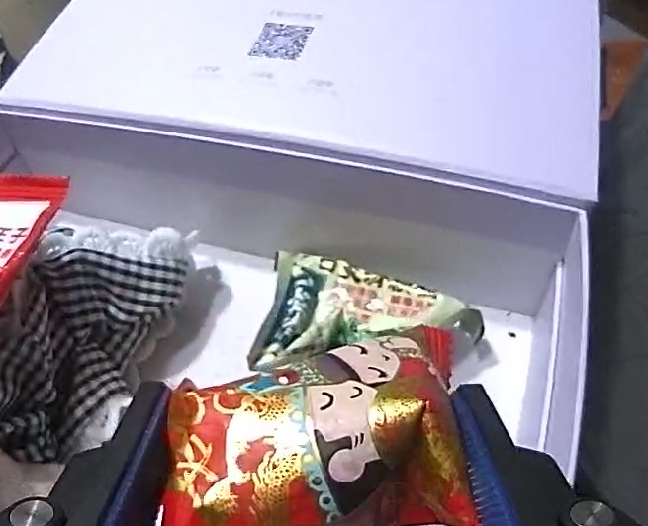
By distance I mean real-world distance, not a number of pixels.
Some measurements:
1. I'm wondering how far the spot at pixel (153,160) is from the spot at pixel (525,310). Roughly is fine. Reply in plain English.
roughly 138 mm
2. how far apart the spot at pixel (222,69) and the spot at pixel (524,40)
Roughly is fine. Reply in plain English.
Around 107 mm.
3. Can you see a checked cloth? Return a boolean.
True
